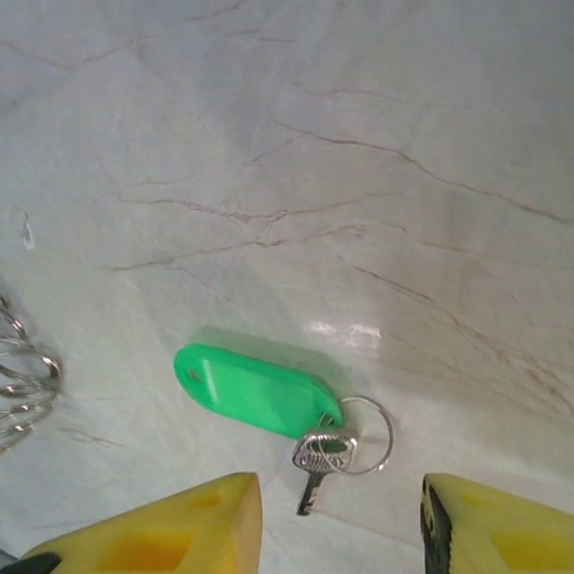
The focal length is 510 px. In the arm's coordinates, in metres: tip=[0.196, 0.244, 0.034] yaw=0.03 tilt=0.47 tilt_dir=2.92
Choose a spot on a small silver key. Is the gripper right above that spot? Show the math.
Small silver key: at (323, 459)
Where the gripper would land: (388, 430)
Gap right in the image ≈ -0.014 m
Gap up in the image ≈ -0.008 m
Image right, in the arm's axes = (cos(yaw), sin(yaw)) = (cos(0.03), sin(0.03)) = (1.000, 0.030)
Image up, in the arm's axes = (-sin(yaw), cos(yaw)) = (-0.030, 1.000)
Move = gap right · image right + gap up · image up = -0.014 · (1.000, 0.030) + (-0.008) · (-0.030, 1.000) = (-0.014, -0.008) m
Goal = tip + move = (0.196, 0.244) + (-0.014, -0.008) = (0.182, 0.236) m
Length of the move = √((-0.014)² + (-0.008)²) = 0.016 m
Lined up (within 0.02 m)? 0.016 < 0.02, so yes
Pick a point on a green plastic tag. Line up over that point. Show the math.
Green plastic tag: at (255, 388)
Where the gripper would land: (388, 430)
Gap right in the image ≈ -0.033 m
Gap up in the image ≈ 0.006 m
Image right, in the arm's axes = (cos(yaw), sin(yaw)) = (cos(0.03), sin(0.03)) = (1.000, 0.030)
Image up, in the arm's axes = (-sin(yaw), cos(yaw)) = (-0.030, 1.000)
Move = gap right · image right + gap up · image up = -0.033 · (1.000, 0.030) + 0.006 · (-0.030, 1.000) = (-0.033, 0.005) m
Goal = tip + move = (0.196, 0.244) + (-0.033, 0.005) = (0.163, 0.249) m
Length of the move = √((-0.033)² + 0.005²) = 0.033 m
Already lined up (within 0.02 m)? 0.033 ≥ 0.02, so no
